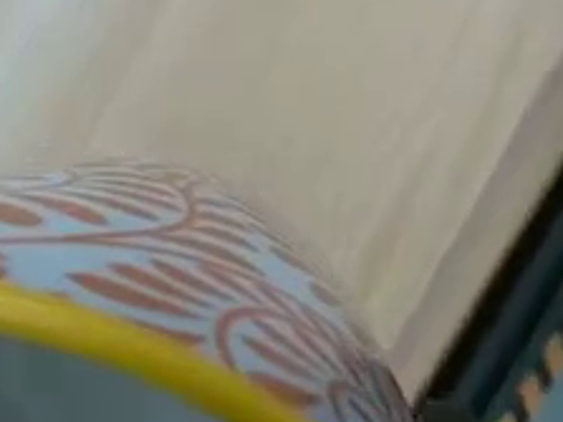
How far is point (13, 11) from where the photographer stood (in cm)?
20.5

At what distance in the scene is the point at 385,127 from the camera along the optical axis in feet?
0.693

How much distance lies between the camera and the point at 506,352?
0.261m

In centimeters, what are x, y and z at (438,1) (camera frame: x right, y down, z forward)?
(4.0, -5.3, 21.1)

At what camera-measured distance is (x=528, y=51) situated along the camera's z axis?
0.700ft

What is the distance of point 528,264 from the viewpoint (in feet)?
0.859

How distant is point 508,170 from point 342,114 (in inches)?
3.11

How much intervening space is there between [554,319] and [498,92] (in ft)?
0.289

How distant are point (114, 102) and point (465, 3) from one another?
0.301 feet

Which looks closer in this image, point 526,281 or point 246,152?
point 246,152

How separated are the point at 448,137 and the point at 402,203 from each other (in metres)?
0.021

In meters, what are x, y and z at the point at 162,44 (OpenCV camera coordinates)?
(-0.029, -0.040, 0.206)

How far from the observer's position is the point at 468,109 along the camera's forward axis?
21.3cm

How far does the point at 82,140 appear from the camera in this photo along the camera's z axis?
20.7 cm

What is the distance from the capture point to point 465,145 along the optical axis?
0.698ft
